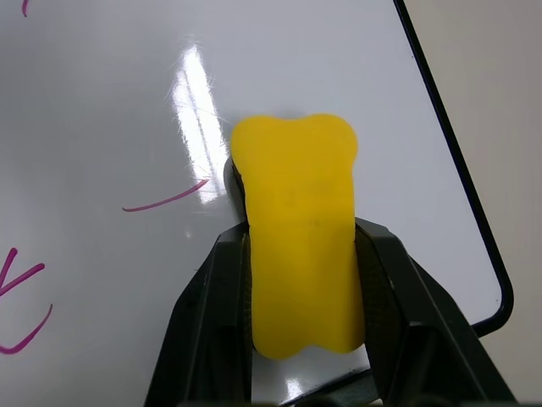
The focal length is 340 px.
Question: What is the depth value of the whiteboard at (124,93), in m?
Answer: I'd estimate 0.108m.

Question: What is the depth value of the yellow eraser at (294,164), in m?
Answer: I'd estimate 0.092m.

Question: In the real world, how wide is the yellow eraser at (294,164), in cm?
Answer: I'd say 2.7cm.

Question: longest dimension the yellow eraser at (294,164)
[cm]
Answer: I'd put the yellow eraser at (294,164) at 6.1cm.

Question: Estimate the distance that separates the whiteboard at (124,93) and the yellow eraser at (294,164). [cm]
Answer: I get 6.1cm.

